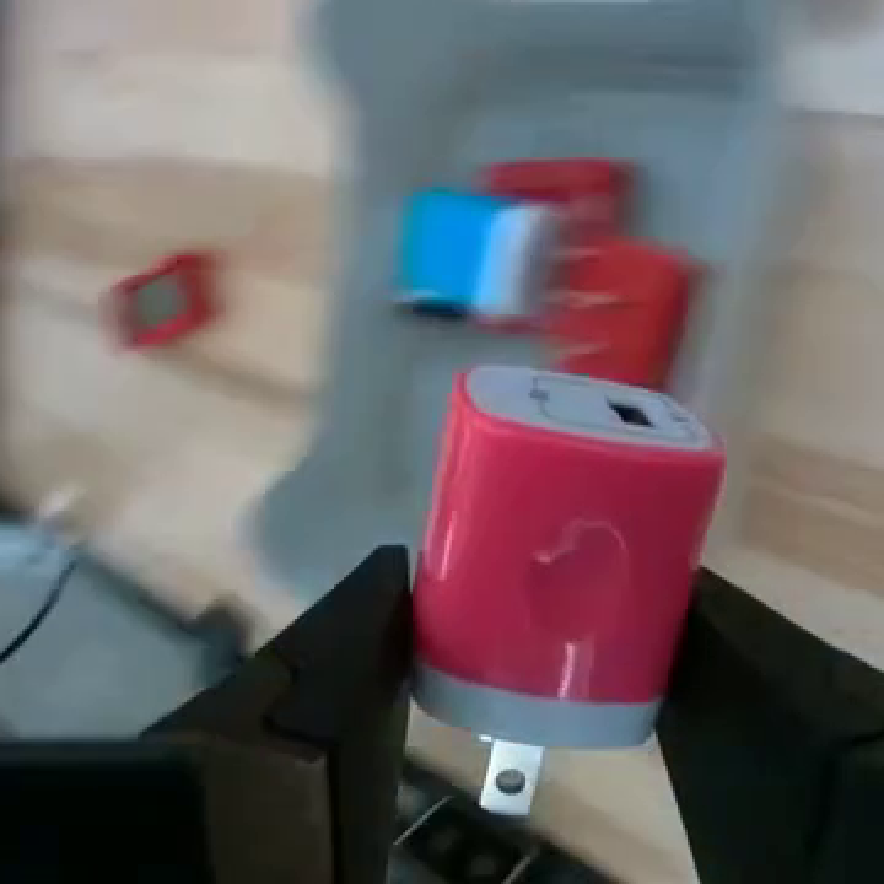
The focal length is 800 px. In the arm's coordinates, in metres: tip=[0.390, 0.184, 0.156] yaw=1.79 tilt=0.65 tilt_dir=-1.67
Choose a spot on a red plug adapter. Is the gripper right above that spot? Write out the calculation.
Red plug adapter: at (580, 475)
Where the gripper would land: (805, 435)
Offset right in the image: about 0.018 m (measured parallel to the ground, though from here the point appears left of the landing spot)
Offset up in the image: about 0.021 m (measured parallel to the ground, though from here the point appears below the landing spot)
Image right, in the arm's axes = (cos(yaw), sin(yaw)) = (cos(1.79), sin(1.79)) = (-0.217, 0.976)
Image up, in the arm's axes = (-sin(yaw), cos(yaw)) = (-0.976, -0.217)
Move = offset right * image right + offset up * image up = 0.018 * (-0.217, 0.976) + 0.021 * (-0.976, -0.217) = (-0.024, 0.013) m
New position = tip + move = (0.390, 0.184) + (-0.024, 0.013) = (0.366, 0.197) m
Distance to move = sqrt((-0.024)^2 + 0.013^2) = 0.027 m
Lined up (within 0.02 m)? 0.027 >= 0.02, so no
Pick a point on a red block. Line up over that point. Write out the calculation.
Red block: at (617, 310)
Where the gripper would land: (805, 435)
Offset right in the image: about -0.037 m
Offset up in the image: about 0.037 m
Image right, in the arm's axes = (cos(yaw), sin(yaw)) = (cos(1.79), sin(1.79)) = (-0.217, 0.976)
Image up, in the arm's axes = (-sin(yaw), cos(yaw)) = (-0.976, -0.217)
Move = offset right * image right + offset up * image up = -0.037 * (-0.217, 0.976) + 0.037 * (-0.976, -0.217) = (-0.028, -0.044) m
New position = tip + move = (0.390, 0.184) + (-0.028, -0.044) = (0.362, 0.140) m
Distance to move = sqrt((-0.028)^2 + (-0.044)^2) = 0.052 m
Lined up to begin with (within 0.02 m)? 0.052 >= 0.02, so no
